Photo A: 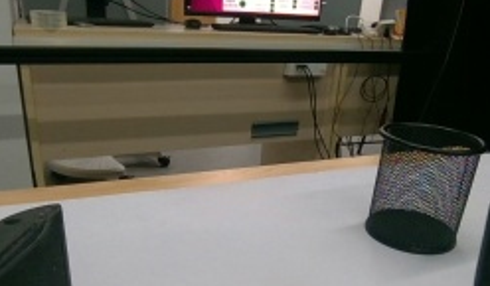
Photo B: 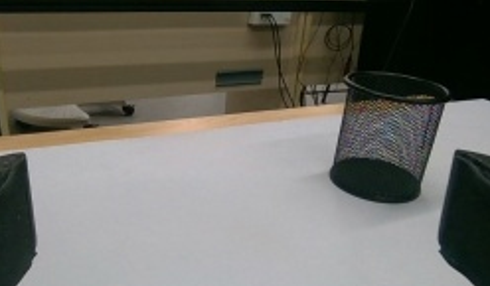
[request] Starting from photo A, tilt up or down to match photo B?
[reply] down
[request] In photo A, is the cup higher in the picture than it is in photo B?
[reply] no
